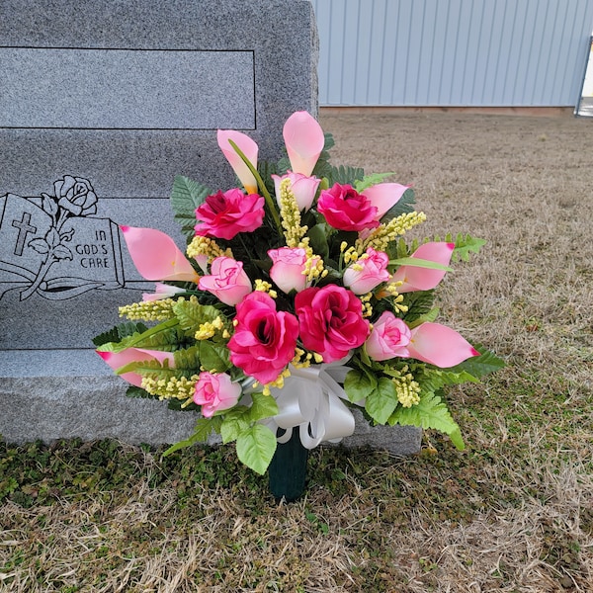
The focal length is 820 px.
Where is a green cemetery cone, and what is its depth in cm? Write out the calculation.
Location: (289, 468)
Edges: (287, 501), (296, 427)
Apparent span = √((296 - 287)² + (501 - 427)²) = 75 px
Physical span ≈ 11.2 cm
Distance from the camera = focal length × physical span / apparent span = 820 × 11.2 / 75 = 122.5 cm
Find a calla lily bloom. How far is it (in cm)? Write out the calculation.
Location: (157, 255)
Edges: (120, 227), (196, 283)
Apparent span = √((196 - 120)² + (283 - 227)²) = 94 px
Physical span ≈ 12.2 cm
Distance from the camera = focal length × physical span / apparent span = 820 × 12.2 / 94 = 106.4 cm
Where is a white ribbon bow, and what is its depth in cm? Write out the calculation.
Location: (313, 405)
Edges: (285, 442), (339, 361)
Apparent span = √((339 - 285)² + (442 - 361)²) = 97 px
Physical span ≈ 12.7 cm
Distance from the camera = focal length × physical span / apparent span = 820 × 12.7 / 97 = 107.4 cm
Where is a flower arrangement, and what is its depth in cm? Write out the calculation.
Location: (294, 304)
Edges: (122, 307), (501, 364)
Apparent span = √((501 - 122)² + (364 - 307)²) = 383 px
Physical span ≈ 48.0 cm
Distance from the camera = focal length × physical span / apparent span = 820 × 48.0 / 383 = 102.8 cm
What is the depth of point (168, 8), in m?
1.248
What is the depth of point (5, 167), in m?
1.343
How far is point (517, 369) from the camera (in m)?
1.632
